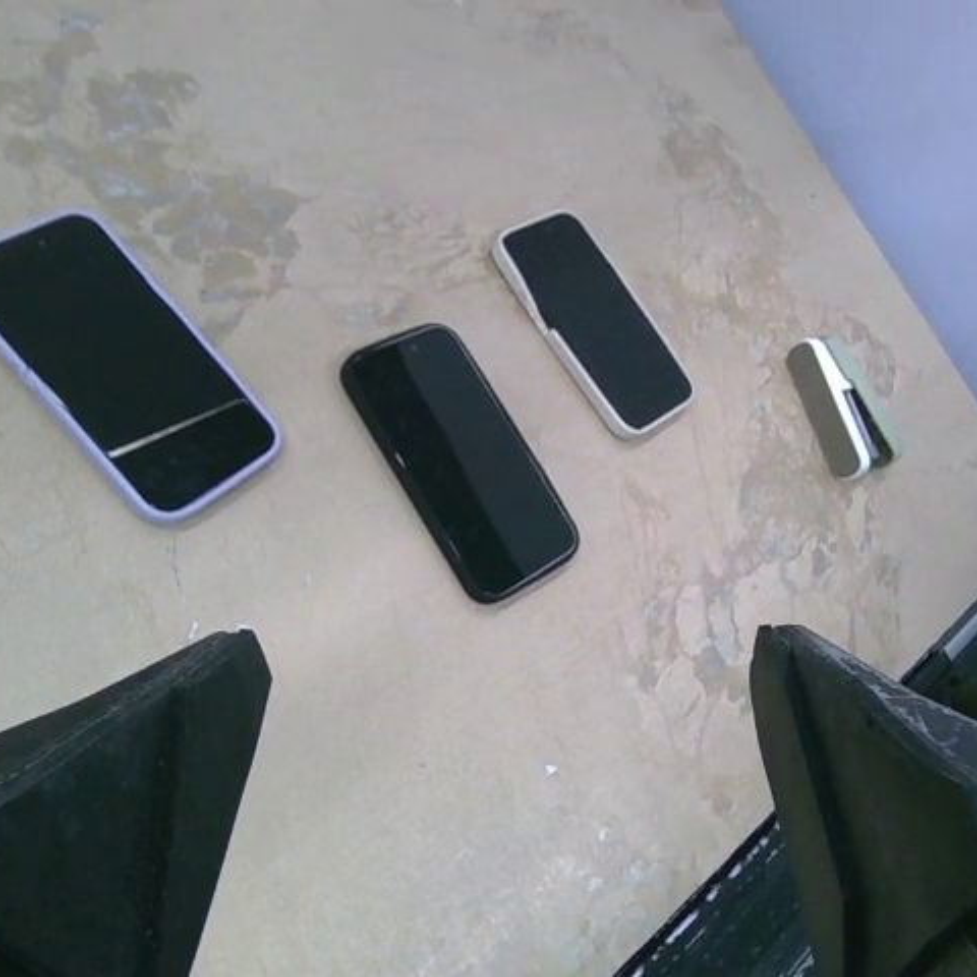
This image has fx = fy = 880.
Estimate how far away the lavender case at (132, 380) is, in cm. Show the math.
True span ~ 15.0 cm
Edges: (8, 236), (227, 491)
Span in the image = sqrt((227 - 8)**2 + (491 - 236)**2) = 336 px
Distance = focal length * true span / span in the image = 880 * 15.0 / 336 = 39.3 cm
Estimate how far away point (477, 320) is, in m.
0.52
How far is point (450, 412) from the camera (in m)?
0.47
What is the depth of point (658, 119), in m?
0.67
